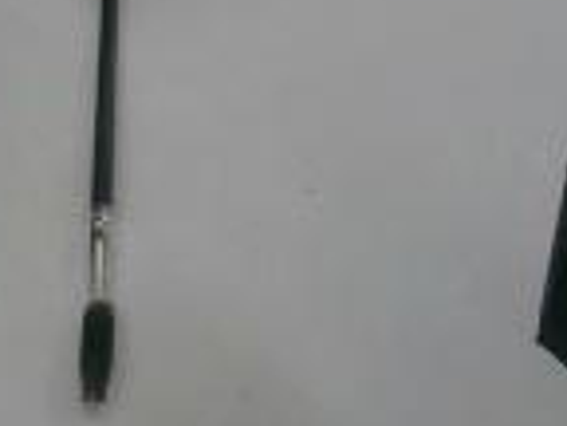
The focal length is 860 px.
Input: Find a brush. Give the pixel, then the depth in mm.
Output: <100, 171>, 230 mm
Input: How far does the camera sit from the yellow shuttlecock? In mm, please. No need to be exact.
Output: I can't answer that: there isn't a yellow shuttlecock in the photo.
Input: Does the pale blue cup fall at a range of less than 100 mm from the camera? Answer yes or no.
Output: This image doesn't seem to have a pale blue cup in it.
